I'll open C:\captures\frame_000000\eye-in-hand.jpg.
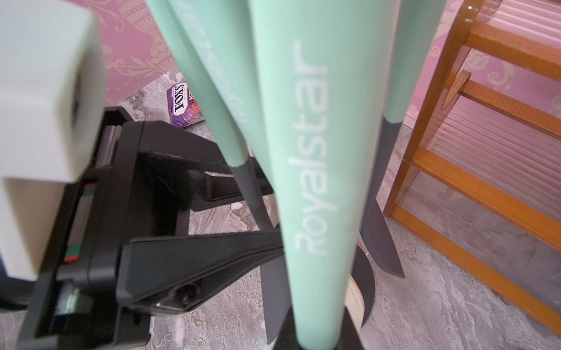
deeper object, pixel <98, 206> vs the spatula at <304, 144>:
Pixel <98, 206>
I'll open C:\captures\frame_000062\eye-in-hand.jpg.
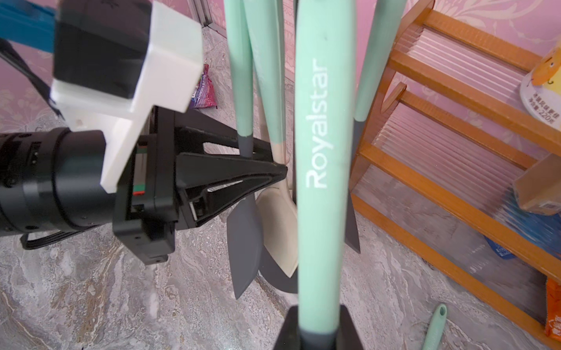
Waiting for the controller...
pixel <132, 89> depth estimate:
0.118 m
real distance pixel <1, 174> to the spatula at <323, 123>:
0.182 m
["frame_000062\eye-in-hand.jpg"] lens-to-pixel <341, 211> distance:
0.059 m
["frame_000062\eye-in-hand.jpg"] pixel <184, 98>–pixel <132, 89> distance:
0.019 m
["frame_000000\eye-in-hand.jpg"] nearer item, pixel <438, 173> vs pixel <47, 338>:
Pixel <47, 338>
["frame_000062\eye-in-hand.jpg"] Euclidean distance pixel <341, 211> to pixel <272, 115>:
0.109 m
